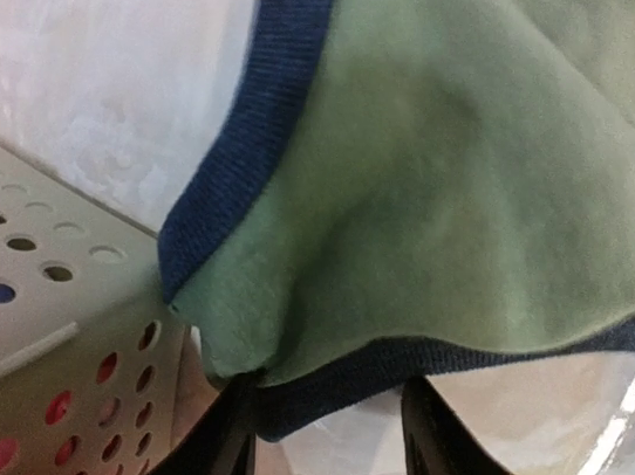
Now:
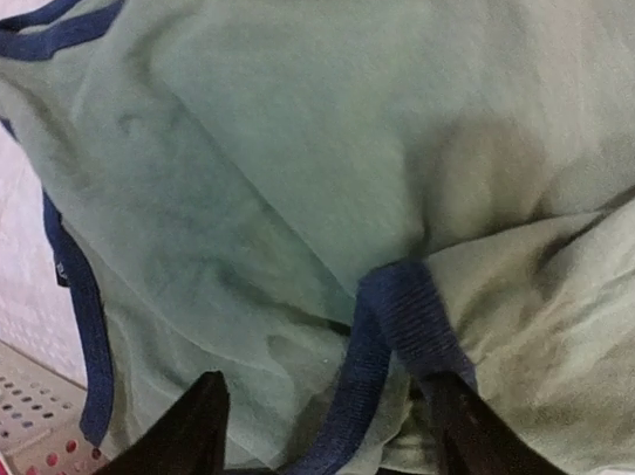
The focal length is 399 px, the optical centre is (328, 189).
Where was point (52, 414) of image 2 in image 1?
[67, 272]
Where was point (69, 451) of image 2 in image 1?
[101, 380]
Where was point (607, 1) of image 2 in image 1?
out of view
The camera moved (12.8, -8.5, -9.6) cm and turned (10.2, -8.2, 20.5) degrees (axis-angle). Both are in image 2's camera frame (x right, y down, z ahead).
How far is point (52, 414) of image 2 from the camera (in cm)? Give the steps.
Same point in image 1: (67, 272)
Lens distortion: too large to triangulate
Depth ≈ 16.8 cm
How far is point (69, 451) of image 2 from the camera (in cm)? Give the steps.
Same point in image 1: (101, 380)
Lens distortion: too large to triangulate
Depth ≈ 15.9 cm
